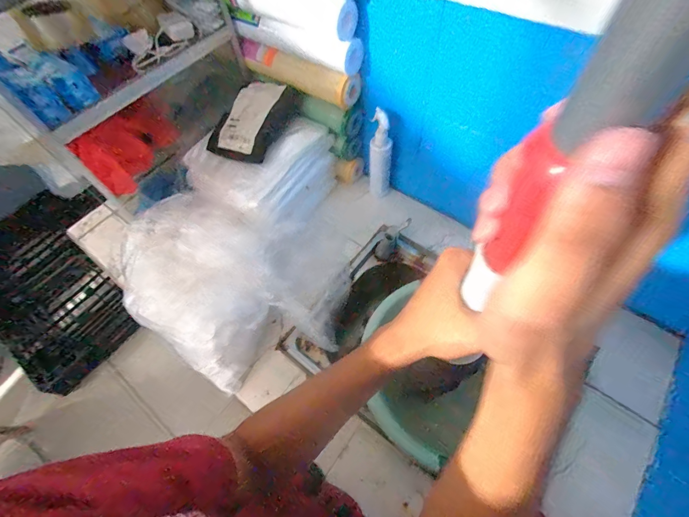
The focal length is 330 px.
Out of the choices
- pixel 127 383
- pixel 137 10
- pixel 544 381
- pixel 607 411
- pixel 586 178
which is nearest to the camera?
pixel 586 178

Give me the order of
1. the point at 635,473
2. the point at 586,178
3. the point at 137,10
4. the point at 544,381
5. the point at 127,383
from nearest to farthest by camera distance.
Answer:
the point at 586,178
the point at 544,381
the point at 635,473
the point at 137,10
the point at 127,383

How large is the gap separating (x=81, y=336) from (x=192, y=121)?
1404 mm

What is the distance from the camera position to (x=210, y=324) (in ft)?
1.79

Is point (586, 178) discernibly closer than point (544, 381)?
Yes

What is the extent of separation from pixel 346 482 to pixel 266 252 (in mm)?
427

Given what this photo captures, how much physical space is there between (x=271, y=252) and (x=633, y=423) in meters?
0.73

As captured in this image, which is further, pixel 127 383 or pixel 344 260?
pixel 127 383

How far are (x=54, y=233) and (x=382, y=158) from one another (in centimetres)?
181.8

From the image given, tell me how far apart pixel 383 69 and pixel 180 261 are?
544mm

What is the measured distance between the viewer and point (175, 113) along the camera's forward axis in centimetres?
73.1

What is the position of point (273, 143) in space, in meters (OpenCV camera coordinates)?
(-0.153, -0.246, 0.701)

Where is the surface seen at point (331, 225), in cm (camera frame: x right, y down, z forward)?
(-3.2, -8.1, 80.7)

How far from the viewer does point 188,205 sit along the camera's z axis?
2.243 feet

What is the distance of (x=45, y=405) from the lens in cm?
148.3

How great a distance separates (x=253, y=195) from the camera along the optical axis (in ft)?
2.21

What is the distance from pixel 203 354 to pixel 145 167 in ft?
1.57

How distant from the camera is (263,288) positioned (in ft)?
1.97

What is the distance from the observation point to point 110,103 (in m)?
0.59

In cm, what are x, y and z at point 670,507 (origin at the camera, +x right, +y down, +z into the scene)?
(45.7, 34.9, 45.9)

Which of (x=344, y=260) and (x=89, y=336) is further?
(x=89, y=336)

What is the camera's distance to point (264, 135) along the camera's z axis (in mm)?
692

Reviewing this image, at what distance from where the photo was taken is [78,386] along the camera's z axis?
1.54 meters
